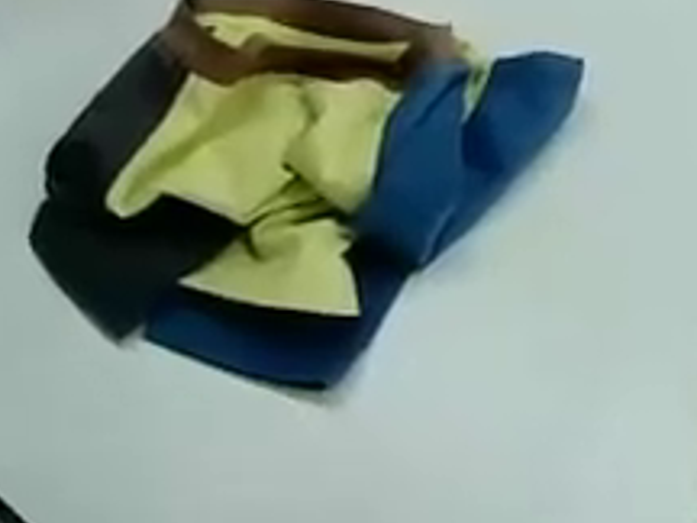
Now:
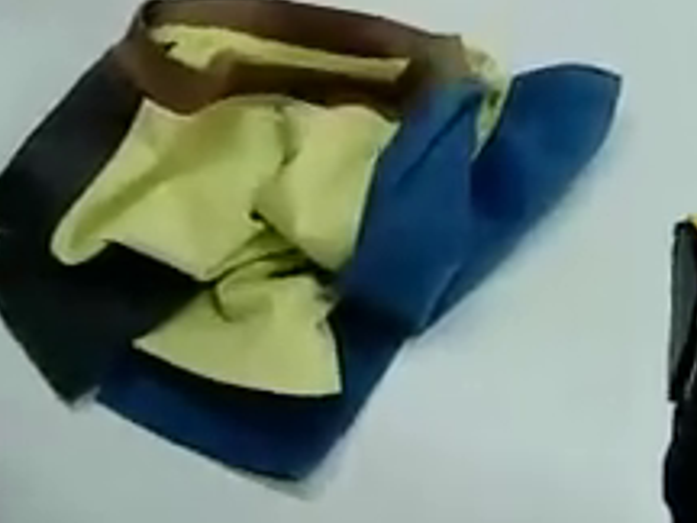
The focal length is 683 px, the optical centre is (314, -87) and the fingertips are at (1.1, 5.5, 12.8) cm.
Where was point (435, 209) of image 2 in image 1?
[434, 163]
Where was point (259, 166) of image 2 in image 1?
[288, 128]
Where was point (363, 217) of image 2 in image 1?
[376, 169]
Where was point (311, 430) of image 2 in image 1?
[337, 346]
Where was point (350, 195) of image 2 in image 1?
[365, 150]
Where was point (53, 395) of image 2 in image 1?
[100, 334]
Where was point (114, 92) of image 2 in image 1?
[163, 67]
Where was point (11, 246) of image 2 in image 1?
[60, 207]
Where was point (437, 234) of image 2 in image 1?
[436, 183]
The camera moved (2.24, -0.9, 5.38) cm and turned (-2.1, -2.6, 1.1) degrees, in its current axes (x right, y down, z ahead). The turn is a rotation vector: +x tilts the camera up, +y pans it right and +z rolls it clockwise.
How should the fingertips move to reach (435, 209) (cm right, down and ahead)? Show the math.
Match in image 1: (434, 163)
Lens distortion: too large to triangulate
Depth: about 20.8 cm
Right of the camera: about 4.0 cm
Down from the camera: about 9.8 cm
Offset = (right, down, depth) - fingertips = (4.0, 9.8, 20.8) - (1.1, 5.5, 12.8) = (2.9, 4.3, 8.0) cm
Between the fingers? no
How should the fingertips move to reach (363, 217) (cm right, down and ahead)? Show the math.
Match in image 1: (376, 169)
Lens distortion: too large to triangulate
Depth: about 20.6 cm
Right of the camera: about 1.6 cm
Down from the camera: about 9.9 cm
Offset = (right, down, depth) - fingertips = (1.6, 9.9, 20.6) - (1.1, 5.5, 12.8) = (0.5, 4.4, 7.8) cm
Between the fingers? no
